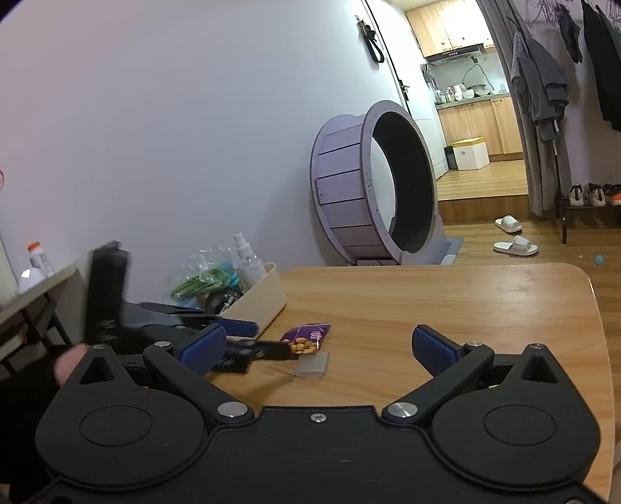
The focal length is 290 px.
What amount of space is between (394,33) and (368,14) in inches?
20.35

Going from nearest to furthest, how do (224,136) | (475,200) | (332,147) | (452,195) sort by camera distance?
1. (224,136)
2. (332,147)
3. (475,200)
4. (452,195)

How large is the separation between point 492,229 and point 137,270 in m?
1.93

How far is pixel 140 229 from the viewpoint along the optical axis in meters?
0.82

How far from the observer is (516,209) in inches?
63.95

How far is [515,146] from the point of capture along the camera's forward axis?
250.2 cm

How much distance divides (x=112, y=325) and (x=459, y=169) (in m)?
3.29

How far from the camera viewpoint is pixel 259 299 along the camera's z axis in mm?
407

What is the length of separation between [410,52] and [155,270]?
128.07 inches

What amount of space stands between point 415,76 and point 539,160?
185.3 cm

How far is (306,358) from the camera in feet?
1.05

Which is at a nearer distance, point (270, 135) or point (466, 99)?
point (270, 135)

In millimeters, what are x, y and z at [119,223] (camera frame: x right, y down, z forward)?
(-637, -109, 763)

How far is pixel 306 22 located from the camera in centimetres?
133.9

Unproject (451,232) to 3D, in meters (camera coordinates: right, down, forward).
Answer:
(0.919, -0.175, 1.840)

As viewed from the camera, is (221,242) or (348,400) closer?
(348,400)

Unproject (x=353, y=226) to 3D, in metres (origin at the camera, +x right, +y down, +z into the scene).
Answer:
(0.146, -0.129, 1.188)

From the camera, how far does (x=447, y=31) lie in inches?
96.70

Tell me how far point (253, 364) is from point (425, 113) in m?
3.04

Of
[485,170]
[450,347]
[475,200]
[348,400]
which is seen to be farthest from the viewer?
[485,170]

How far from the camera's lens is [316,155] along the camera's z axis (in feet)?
4.01

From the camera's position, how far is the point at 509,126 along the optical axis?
245.6cm

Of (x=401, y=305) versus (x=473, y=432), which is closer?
(x=473, y=432)
